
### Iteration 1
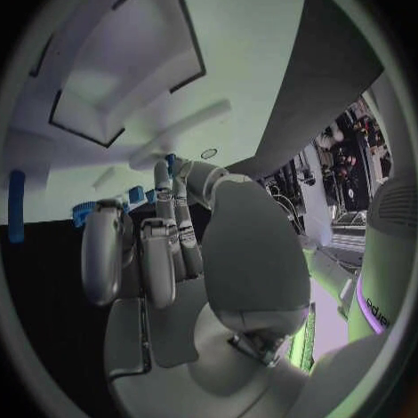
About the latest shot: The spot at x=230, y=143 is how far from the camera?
Approximately 15.1 centimetres.

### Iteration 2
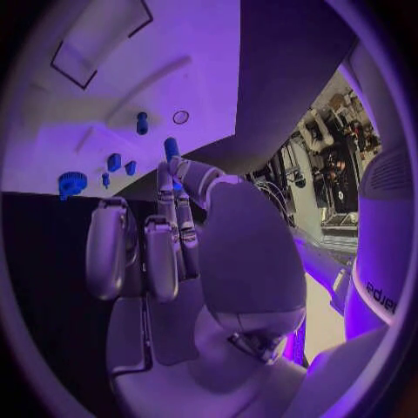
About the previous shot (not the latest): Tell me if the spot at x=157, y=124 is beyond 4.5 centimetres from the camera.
Yep
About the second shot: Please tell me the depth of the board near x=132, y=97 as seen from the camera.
Maybe 8.4 centimetres.
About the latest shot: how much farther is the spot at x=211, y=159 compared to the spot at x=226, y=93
19.4 centimetres farther.
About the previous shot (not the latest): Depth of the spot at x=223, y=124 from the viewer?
That's 10.6 centimetres.
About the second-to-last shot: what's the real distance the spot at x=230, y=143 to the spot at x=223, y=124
I'd say 4.8 centimetres.
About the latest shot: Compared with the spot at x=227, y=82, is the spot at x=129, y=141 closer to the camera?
Nope
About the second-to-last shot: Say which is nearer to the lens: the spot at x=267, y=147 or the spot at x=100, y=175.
The spot at x=100, y=175, by the look of it.
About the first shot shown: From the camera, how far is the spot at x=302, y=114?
Roughly 12.3 centimetres.
